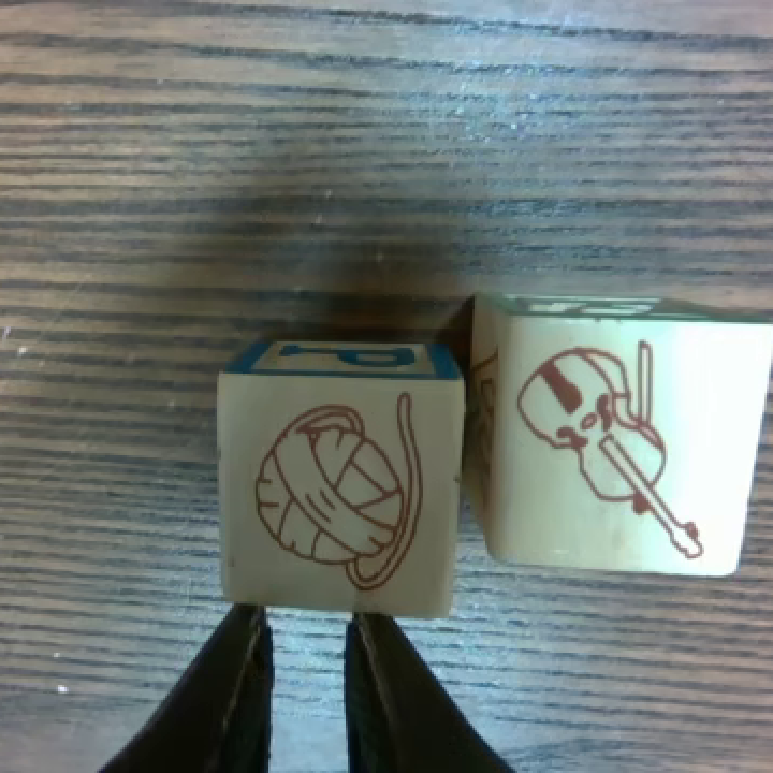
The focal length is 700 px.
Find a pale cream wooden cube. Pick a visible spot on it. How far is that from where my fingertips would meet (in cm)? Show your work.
Where the fingertips would meet: at (303, 639), depth ≈ 9.5 cm
Pale cream wooden cube: at (338, 411), depth ≈ 8.0 cm
Forward = object depth - fingertip depth = 8.0 - 9.5 = -1.5 cm
Right of the fingertips ≈ 0.4 cm
Down from the fingertips ≈ -3.2 cm
Total distance = √(forward² + right² + down²) = √((-1.5)² + 0.4² + (-3.2)²) = 3.6 cm
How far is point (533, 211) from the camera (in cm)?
10.4
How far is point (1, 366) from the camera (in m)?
0.117
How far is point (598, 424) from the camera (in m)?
0.079
